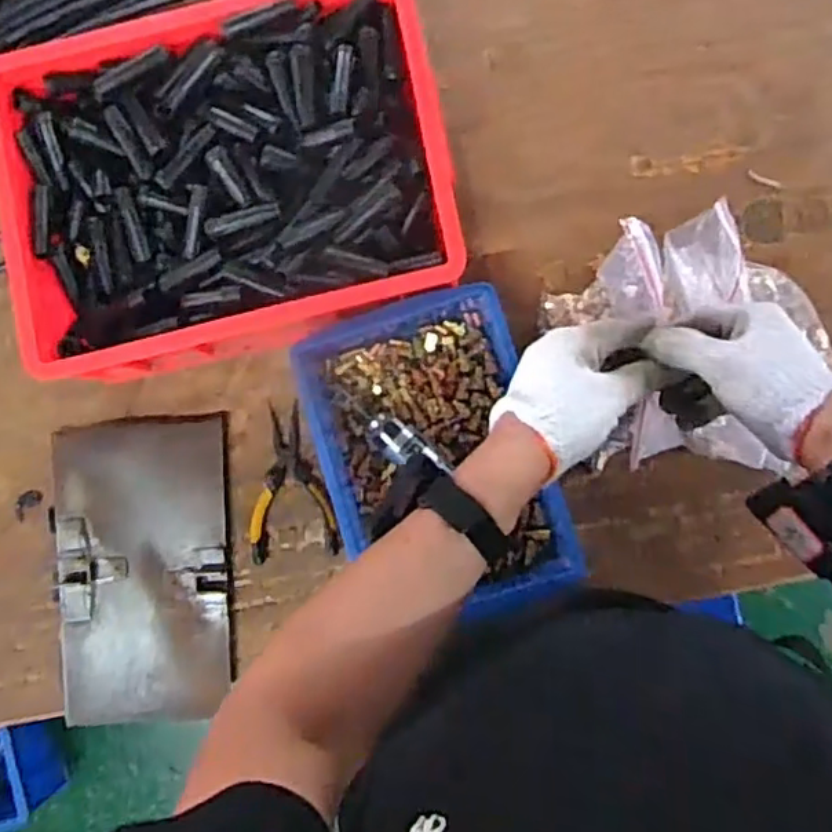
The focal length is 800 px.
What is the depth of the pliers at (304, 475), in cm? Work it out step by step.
Opposite edges: (297, 402), (259, 565)
Real span across the view ≈ 17.5 cm
Span in the image = √((297 - 259)² + (565 - 402)²) = 167 px
Distance from the camera = focal length × real span / span in the image = 800 × 17.5 / 167 = 83.8 cm
